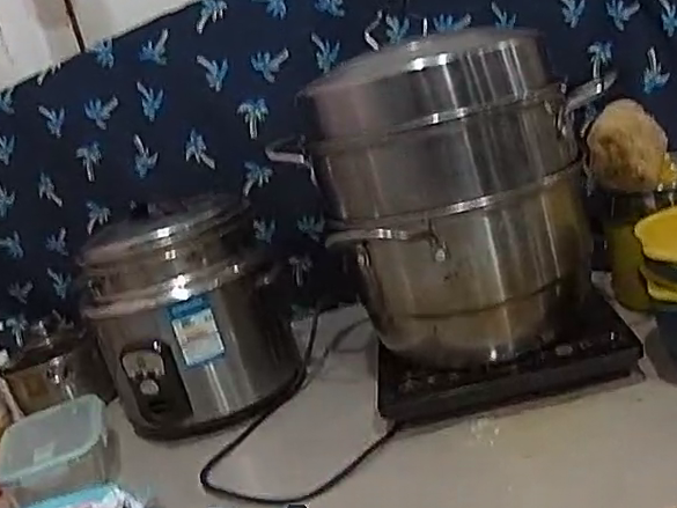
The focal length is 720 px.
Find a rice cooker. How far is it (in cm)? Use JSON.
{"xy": [179, 302], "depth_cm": 81.5}
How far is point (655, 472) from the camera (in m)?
0.53
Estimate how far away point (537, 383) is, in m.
0.68
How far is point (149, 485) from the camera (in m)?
0.81
